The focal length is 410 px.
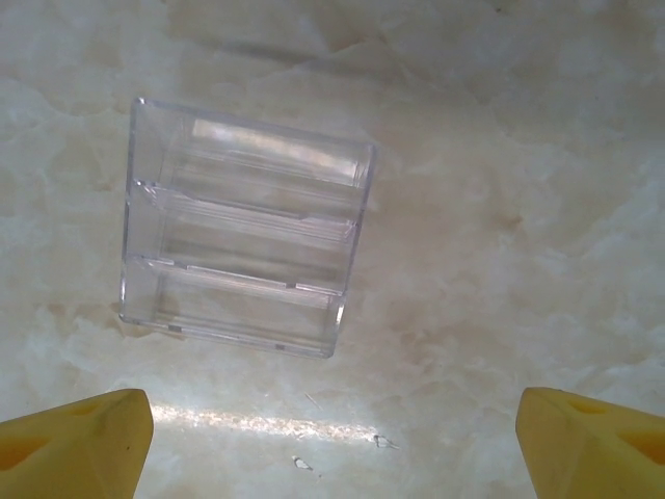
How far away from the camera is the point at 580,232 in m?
0.242

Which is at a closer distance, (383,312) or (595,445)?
(595,445)

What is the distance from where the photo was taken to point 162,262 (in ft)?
0.767

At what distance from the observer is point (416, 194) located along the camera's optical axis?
0.774 ft

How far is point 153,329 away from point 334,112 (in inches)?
6.39

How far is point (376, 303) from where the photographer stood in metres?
0.242

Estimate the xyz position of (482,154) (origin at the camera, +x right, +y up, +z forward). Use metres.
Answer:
(0.087, 0.057, 0.235)

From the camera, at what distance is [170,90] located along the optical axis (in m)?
0.224

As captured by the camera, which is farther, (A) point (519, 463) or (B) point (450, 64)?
(A) point (519, 463)

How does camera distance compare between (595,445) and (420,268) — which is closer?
(595,445)

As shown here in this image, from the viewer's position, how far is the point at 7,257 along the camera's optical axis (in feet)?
0.755

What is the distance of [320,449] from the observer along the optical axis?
25.0 centimetres

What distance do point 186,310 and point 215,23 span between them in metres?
0.161

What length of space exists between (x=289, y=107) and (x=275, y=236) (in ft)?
0.238

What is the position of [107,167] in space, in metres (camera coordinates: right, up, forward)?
(-0.126, 0.048, 0.227)

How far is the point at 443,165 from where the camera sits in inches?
9.25

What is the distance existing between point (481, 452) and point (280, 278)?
0.548 ft

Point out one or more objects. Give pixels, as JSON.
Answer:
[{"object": "clear box", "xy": [244, 229]}]
